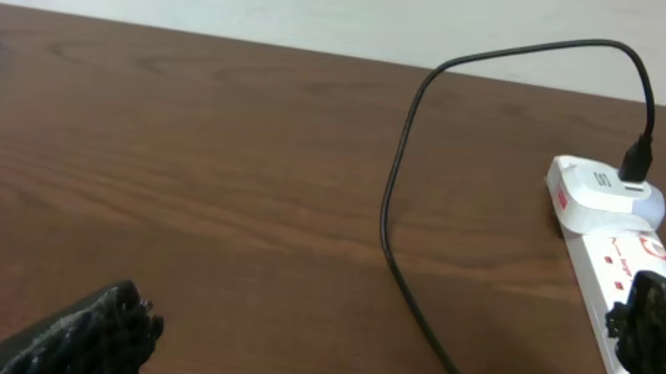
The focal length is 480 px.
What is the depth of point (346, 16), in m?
0.597
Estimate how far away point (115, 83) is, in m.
0.504
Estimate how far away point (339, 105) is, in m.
0.506
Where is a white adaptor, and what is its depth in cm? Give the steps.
Location: (609, 209)
Edge pixels: (578, 279), (665, 251)
Size in the image = √((665 − 578)² + (279 − 251)²) = 91 px
Actual size ≈ 6.4 cm
Distance from the camera = focal length × actual size / size in the image = 480 × 6.4 / 91 = 33.8 cm
